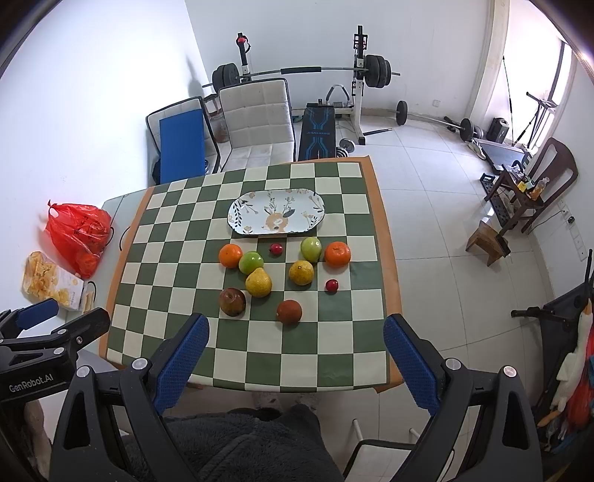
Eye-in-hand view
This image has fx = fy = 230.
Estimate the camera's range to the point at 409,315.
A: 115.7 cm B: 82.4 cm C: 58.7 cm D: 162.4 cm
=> A
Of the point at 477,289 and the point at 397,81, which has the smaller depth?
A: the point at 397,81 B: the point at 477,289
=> B
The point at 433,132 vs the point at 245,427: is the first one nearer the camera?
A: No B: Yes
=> A
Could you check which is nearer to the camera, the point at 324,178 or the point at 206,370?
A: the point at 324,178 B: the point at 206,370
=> B
